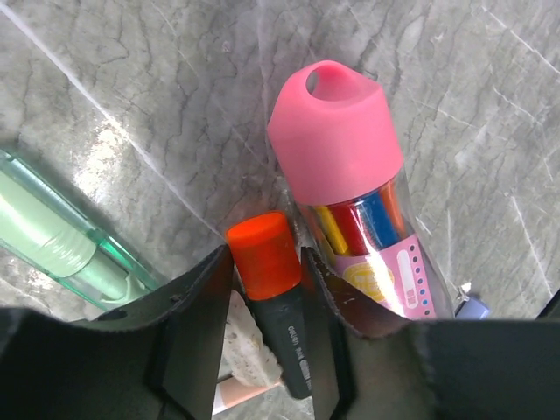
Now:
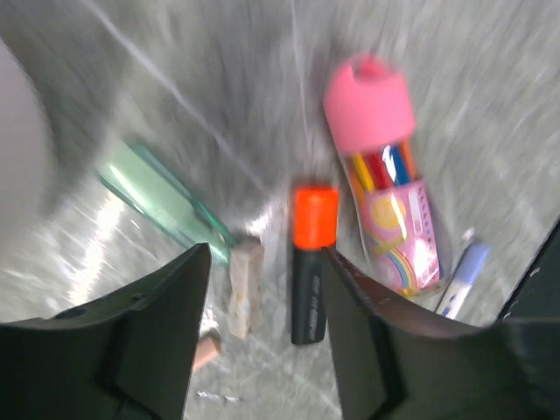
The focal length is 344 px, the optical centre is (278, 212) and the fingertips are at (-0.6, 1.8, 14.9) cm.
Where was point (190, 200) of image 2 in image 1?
[92, 236]
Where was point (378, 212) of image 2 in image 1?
[356, 280]
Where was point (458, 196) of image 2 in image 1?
[461, 242]
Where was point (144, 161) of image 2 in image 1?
[11, 175]
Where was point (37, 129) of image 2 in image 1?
out of view
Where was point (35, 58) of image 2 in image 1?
out of view
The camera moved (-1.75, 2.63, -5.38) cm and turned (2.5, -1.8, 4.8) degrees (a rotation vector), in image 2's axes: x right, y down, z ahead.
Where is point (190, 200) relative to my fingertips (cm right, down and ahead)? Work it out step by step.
Same point in image 1: (92, 236)
Lens distortion: small
With the camera's turn undone = (92, 236) rotated by (-2.5, 1.8, -4.8) degrees = (108, 266)
Parallax in x = 108 − 190 = -82 px
Pixels from centre = 108 − 278 = -170 px
Depth = (focal length × move right − pixels from centre × move ahead) / parallax = (344 × (-1.75) − (-170) × (-5.38)) / (-82) = (-602 − 914.6) / (-82) = -1516.6 / (-82) = 18.5 cm
Right of the camera = (x − centre x) × depth / focal length = (190 − 278) × 18.5 / 344 = -4.7 cm
Down from the camera = (y − centre y) × depth / focal length = (200 − 212) × 18.5 / 344 = -0.6 cm
Offset = (right, down, depth) − fingertips = (-4.7, -0.6, 18.5) − (-0.6, 1.8, 14.9) = (-4.1, -2.4, 3.6) cm
Is that point where the fingertips would close? no
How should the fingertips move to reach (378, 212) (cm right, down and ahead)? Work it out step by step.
Same point in image 1: (356, 280)
Lens distortion: small
With the camera's turn undone = (356, 280) rotated by (-2.5, 1.8, -4.8) degrees = (374, 289)
Parallax in y = 289 − 212 = 77 px
Pixels from centre = 289 − 212 = 77 px
Depth = (focal length × move down − pixels from centre × move ahead) / parallax = (344 × 2.63 − 77 × (-5.38)) / 77 = (904.72 − (-414.26)) / 77 = 1318.98 / 77 = 17.1 cm
Right of the camera = (x − centre x) × depth / focal length = (378 − 278) × 17.1 / 344 = 5.0 cm
Down from the camera = (y − centre y) × depth / focal length = (212 − 212) × 17.1 / 344 = 0.0 cm
Offset = (right, down, depth) − fingertips = (5.0, 0.0, 17.1) − (-0.6, 1.8, 14.9) = (5.6, -1.8, 2.2) cm
Is that point where the fingertips would close? no
